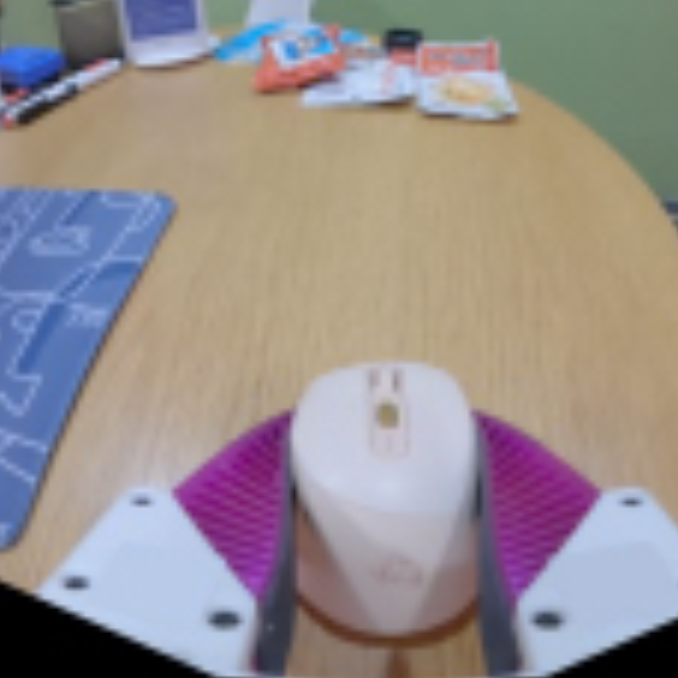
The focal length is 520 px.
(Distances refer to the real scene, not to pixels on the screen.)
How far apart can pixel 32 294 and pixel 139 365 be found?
9.3 cm

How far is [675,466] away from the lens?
7.56 inches

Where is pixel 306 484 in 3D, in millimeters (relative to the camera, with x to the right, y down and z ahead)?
(-9, 38, 130)

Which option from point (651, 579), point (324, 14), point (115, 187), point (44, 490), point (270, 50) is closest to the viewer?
point (651, 579)

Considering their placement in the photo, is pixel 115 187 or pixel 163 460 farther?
pixel 115 187

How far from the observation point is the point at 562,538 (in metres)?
0.09

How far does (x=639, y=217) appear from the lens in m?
0.30

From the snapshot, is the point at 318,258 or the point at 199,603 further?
the point at 318,258

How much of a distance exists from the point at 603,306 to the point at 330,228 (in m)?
0.16

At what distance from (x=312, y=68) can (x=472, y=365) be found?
1.054 feet

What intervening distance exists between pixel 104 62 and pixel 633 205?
1.861 feet

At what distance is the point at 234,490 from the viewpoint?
4.67 inches

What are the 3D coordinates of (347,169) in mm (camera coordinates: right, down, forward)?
(5, -115, 343)

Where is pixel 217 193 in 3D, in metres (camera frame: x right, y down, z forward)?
(-0.082, -0.094, 0.330)

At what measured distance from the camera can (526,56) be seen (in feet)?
3.67

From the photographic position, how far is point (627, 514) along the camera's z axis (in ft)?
0.31

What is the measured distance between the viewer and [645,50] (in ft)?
3.36

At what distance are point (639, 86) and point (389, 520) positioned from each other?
1443mm

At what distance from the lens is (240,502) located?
0.11 metres

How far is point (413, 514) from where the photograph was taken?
0.402 ft

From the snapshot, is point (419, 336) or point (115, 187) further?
point (115, 187)

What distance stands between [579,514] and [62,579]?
10.4cm

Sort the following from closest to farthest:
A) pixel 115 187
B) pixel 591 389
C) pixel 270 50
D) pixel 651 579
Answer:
pixel 651 579 → pixel 591 389 → pixel 115 187 → pixel 270 50
